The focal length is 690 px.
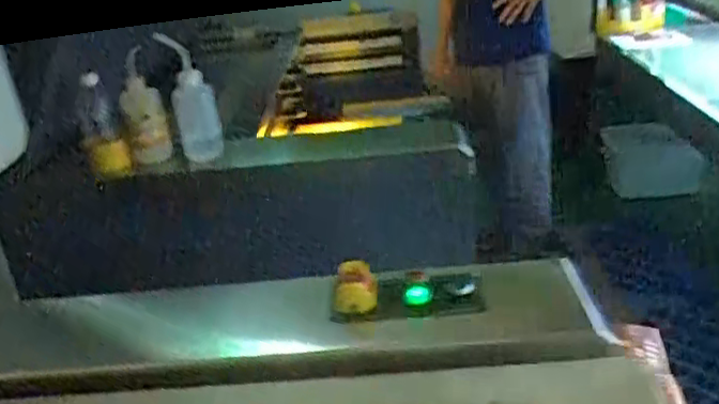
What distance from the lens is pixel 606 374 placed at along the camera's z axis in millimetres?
733

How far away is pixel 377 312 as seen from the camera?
83.3 cm

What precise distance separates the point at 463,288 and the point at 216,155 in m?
0.716

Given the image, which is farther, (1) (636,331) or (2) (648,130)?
(2) (648,130)

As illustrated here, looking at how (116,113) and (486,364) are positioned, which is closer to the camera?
(486,364)

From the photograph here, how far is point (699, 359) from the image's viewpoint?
1986 millimetres

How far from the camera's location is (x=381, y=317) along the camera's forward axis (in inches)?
33.05

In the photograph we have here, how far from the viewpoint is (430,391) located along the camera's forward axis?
0.748 m

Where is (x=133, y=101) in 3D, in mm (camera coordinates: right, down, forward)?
(-425, -190, 1303)

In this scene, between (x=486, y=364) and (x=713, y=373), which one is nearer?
(x=486, y=364)

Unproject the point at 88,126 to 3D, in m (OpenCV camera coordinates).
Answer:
(-0.537, -0.149, 1.372)

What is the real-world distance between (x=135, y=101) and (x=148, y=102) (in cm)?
2.7

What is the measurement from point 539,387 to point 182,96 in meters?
0.893

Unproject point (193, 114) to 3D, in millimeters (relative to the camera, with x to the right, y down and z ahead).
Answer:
(-325, -170, 1354)

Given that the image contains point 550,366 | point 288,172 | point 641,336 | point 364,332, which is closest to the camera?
point 550,366

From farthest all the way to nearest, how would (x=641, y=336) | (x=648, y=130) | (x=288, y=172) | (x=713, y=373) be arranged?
1. (x=648, y=130)
2. (x=713, y=373)
3. (x=641, y=336)
4. (x=288, y=172)

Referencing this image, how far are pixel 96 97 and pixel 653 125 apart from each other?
6.713 feet

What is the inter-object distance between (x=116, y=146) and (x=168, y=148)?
0.365 ft

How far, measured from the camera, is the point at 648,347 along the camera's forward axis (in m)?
1.656

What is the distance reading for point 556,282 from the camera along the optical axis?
96.8cm

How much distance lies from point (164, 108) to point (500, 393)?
857 millimetres

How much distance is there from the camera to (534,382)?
73.6 centimetres

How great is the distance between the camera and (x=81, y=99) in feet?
4.353
